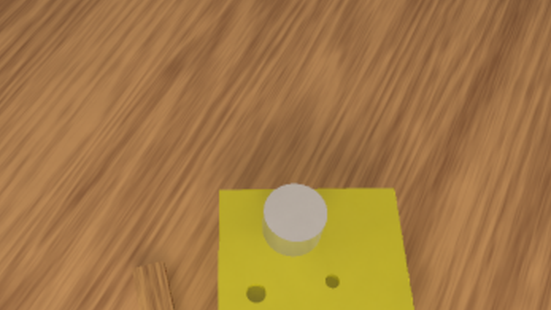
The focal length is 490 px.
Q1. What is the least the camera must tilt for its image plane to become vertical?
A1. About 59°

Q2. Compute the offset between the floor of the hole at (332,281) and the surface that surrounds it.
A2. About 0.006 m

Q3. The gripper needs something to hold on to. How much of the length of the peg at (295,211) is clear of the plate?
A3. About 0.028 m

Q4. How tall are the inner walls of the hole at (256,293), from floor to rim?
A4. About 0.006 m

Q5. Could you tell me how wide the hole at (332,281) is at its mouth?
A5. About 0.010 m

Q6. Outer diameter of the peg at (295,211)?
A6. About 0.041 m

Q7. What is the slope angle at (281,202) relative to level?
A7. About 0°

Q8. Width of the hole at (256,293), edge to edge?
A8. About 0.013 m

